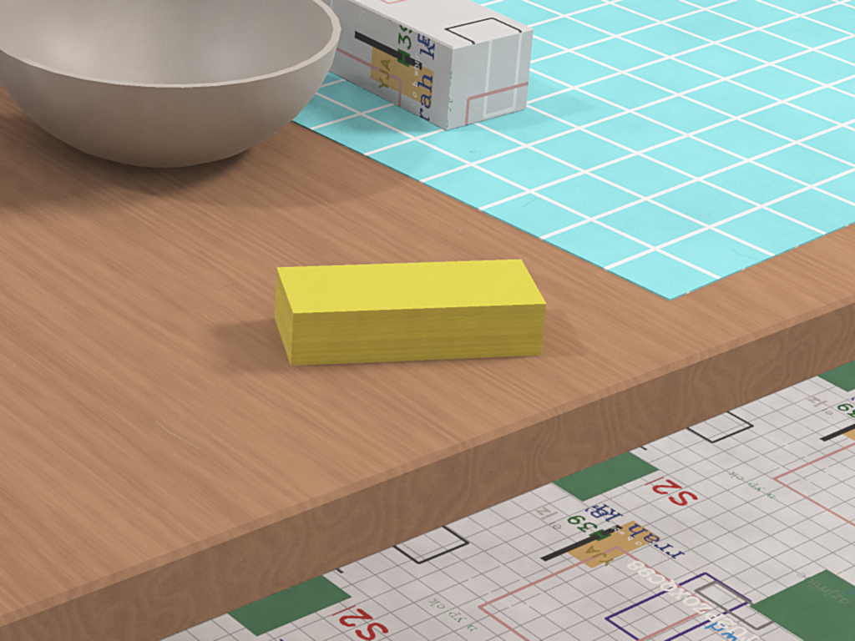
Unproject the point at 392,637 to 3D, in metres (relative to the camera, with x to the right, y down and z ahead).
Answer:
(-0.026, 0.233, 1.760)

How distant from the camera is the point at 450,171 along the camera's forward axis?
93.6 centimetres

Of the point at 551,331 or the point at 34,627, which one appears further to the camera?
the point at 551,331

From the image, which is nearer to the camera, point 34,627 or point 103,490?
point 34,627

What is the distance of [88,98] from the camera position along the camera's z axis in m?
0.872

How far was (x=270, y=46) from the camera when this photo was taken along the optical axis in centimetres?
97.5

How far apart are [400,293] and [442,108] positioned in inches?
7.48

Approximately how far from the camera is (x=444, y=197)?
91.6 centimetres

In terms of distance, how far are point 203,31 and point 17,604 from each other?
38.8 cm

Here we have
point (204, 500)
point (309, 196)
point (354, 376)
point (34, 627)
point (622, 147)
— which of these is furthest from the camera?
point (622, 147)

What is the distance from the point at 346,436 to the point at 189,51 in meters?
0.290

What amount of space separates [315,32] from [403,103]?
53mm

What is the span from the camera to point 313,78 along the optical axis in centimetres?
90.5

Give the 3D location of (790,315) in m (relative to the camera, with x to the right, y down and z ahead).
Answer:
(0.128, -0.002, 0.846)

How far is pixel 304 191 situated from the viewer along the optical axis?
0.912 meters

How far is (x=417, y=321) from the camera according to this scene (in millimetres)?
790

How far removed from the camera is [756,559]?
1.890 metres
